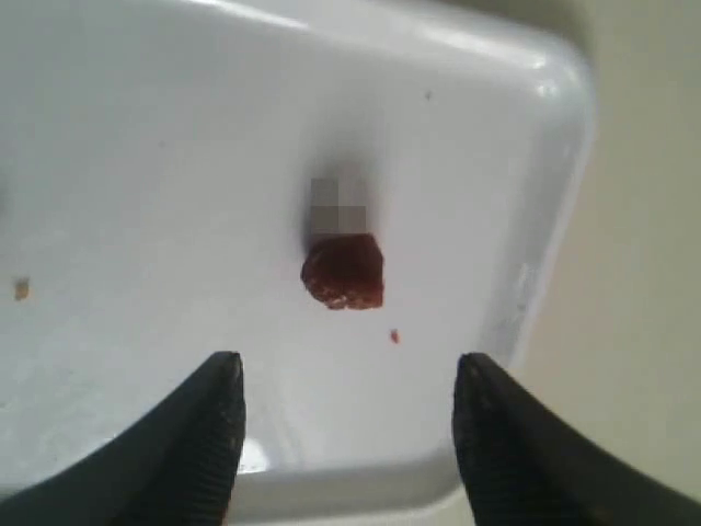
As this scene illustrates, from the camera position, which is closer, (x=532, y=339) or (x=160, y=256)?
(x=160, y=256)

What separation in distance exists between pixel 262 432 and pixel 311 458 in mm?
25

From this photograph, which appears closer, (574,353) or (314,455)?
(314,455)

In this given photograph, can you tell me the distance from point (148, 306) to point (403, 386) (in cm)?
10.0

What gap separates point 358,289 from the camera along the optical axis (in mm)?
158

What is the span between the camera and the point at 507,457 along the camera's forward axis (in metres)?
0.088

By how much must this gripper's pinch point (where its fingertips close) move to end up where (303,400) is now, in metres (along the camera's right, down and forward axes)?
(-0.016, 0.026, 0.078)

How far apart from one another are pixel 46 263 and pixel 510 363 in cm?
17.1

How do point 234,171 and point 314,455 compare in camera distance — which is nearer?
point 234,171

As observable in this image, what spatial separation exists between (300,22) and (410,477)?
0.180 metres

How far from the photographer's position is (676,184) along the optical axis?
22.3 cm

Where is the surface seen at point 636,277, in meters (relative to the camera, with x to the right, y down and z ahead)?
(0.124, 0.016, 0.234)

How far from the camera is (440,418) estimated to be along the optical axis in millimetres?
223

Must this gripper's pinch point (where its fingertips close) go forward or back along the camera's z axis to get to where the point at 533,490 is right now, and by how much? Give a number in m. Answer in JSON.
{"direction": "back", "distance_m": 0.044}

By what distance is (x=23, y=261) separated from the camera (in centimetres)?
15.1

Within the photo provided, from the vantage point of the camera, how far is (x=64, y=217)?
0.151m

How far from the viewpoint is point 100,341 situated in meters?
0.167

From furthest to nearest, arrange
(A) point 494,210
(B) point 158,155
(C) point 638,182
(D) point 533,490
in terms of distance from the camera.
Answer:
(C) point 638,182
(A) point 494,210
(B) point 158,155
(D) point 533,490

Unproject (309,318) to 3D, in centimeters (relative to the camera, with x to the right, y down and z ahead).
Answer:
(-1.4, 2.7, 18.6)

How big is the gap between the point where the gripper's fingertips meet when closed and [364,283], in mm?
43

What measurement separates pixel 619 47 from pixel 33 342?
0.705 feet

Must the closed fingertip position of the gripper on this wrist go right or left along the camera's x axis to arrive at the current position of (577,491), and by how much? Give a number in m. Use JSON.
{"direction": "right", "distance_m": 0.029}

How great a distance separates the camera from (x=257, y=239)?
0.170 meters

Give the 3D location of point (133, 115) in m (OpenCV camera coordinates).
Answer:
(-0.058, -0.034, 0.147)

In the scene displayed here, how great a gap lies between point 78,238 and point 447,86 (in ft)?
0.393

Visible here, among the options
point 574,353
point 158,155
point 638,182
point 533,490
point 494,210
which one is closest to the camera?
point 533,490

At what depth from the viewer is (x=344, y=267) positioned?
157 mm
